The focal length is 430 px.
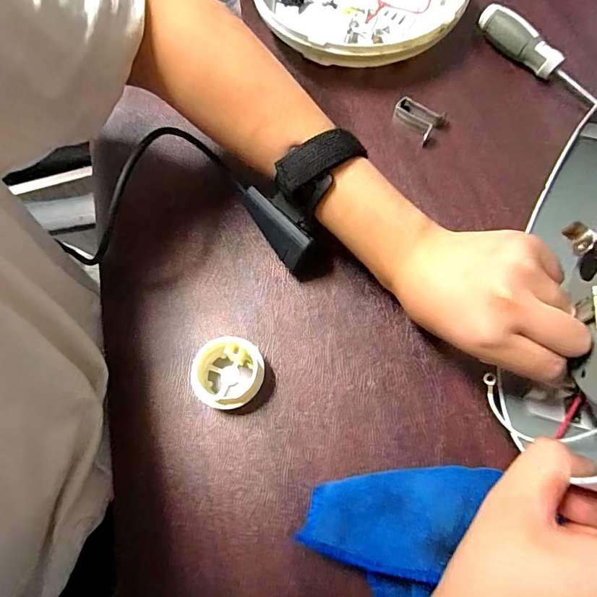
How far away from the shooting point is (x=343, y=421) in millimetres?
290

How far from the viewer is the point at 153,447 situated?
29.1 cm

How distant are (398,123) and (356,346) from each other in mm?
210

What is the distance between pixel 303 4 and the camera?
1.456 feet

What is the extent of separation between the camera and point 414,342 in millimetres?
308

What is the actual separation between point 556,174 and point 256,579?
0.321 metres

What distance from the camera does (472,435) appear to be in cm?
28.3

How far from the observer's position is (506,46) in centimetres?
41.3

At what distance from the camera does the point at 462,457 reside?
27.7cm

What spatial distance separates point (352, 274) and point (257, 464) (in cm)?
15.3

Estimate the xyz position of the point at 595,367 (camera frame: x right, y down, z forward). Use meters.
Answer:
(0.155, 0.036, 0.224)

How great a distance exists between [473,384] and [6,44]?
34.3 cm

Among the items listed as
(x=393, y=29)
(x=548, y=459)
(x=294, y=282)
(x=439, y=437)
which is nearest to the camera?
(x=548, y=459)

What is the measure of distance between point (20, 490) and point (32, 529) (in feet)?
0.131

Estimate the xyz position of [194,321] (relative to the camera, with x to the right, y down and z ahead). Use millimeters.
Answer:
(-78, 18, 322)

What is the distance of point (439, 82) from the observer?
41.6 cm

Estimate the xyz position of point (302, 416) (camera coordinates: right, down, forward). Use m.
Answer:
(0.003, 0.080, 0.291)

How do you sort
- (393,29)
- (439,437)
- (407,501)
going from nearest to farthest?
1. (407,501)
2. (439,437)
3. (393,29)

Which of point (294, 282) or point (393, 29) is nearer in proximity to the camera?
point (294, 282)

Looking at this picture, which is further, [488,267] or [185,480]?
[185,480]

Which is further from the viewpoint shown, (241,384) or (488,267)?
(241,384)

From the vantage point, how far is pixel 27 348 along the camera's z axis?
232mm

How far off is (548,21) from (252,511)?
0.548 meters
